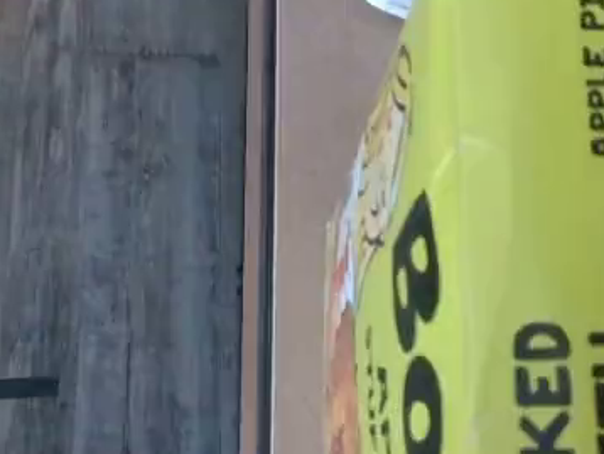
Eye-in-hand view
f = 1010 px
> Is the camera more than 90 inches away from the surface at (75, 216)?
no
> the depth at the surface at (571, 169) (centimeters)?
11.1 centimeters
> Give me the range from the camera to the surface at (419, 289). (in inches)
5.2 inches
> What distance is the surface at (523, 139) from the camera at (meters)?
0.114 meters
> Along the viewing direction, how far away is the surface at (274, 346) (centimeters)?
28.0 centimeters
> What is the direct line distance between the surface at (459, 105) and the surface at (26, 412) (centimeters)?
92.1 centimeters
